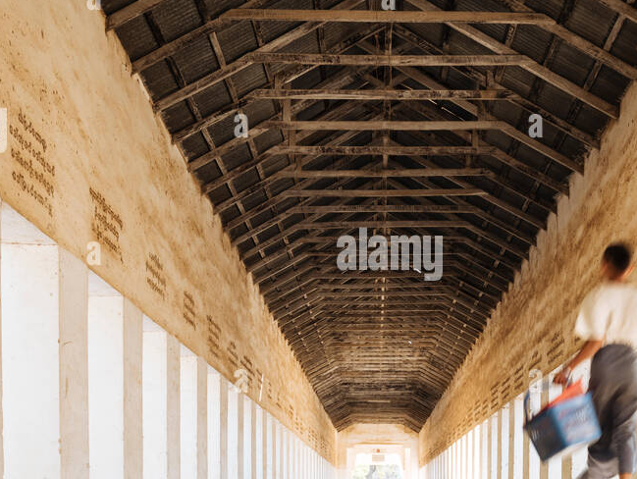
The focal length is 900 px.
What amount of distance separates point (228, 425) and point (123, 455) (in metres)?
7.64

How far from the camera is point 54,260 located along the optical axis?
8.52 metres

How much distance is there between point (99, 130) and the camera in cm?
988

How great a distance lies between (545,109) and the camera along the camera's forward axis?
1352cm

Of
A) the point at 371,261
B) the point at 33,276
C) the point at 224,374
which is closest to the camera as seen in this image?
the point at 33,276

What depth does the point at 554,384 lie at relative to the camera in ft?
23.4

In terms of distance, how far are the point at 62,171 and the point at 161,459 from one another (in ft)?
19.0

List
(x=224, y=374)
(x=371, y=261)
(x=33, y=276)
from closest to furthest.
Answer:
(x=33, y=276) → (x=224, y=374) → (x=371, y=261)

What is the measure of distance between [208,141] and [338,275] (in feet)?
29.4

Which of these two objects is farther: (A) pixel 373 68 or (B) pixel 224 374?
(B) pixel 224 374

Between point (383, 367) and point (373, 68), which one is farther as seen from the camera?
point (383, 367)

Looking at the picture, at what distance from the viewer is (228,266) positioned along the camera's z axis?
18143 millimetres

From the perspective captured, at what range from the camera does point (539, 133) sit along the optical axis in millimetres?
14287

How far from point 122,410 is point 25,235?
3478 millimetres

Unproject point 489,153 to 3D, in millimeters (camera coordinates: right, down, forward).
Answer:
(2890, -1445, 15068)

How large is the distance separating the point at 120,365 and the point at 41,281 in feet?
8.25

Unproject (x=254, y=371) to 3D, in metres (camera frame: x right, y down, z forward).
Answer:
(-1.53, 3.19, 21.62)

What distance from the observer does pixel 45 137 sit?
8247 millimetres

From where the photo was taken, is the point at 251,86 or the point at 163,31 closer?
the point at 163,31

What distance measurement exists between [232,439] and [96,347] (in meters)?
8.61

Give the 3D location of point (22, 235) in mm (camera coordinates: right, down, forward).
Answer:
(-2617, -27, 8205)

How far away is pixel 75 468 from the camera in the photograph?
8.76 meters

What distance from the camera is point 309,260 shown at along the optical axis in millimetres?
22055
